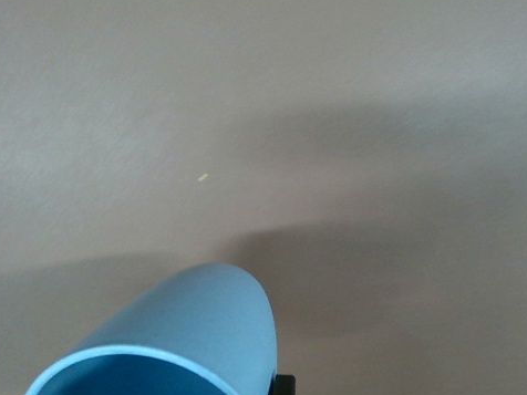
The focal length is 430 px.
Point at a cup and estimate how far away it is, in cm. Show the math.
Location: (186, 354)
Endpoints: (61, 358), (267, 394)
Size in the image = sqrt((267 - 61)^2 + (394 - 358)^2) = 209 px
True size: about 6.1 cm
Distance = focal length * true size / size in the image = 430 * 6.1 / 209 = 12.6 cm
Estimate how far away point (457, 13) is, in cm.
26.5
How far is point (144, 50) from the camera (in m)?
0.247
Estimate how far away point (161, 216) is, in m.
0.272
